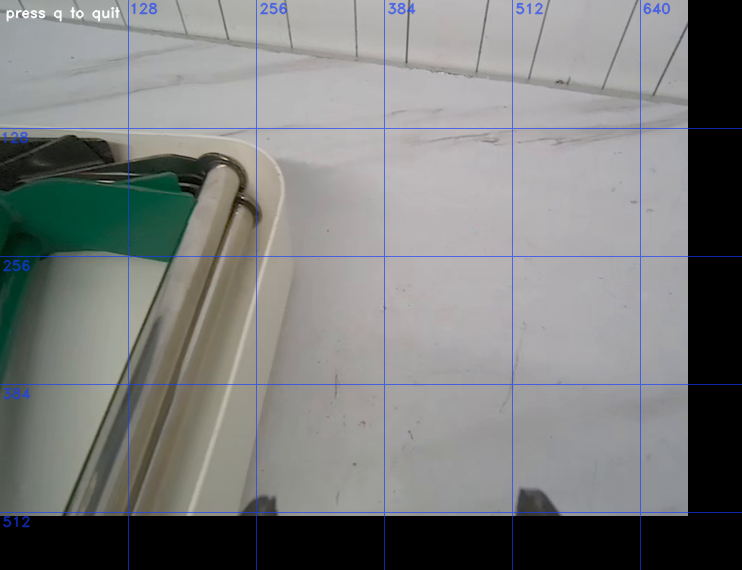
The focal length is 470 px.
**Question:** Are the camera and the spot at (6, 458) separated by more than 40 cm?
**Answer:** no

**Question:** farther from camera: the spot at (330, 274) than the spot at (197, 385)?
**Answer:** yes

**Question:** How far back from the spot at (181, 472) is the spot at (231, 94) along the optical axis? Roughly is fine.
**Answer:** roughly 22 cm

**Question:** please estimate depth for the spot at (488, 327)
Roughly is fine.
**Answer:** roughly 31 cm

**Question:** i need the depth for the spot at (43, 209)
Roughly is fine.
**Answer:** roughly 33 cm

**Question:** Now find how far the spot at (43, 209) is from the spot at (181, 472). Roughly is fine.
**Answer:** roughly 19 cm

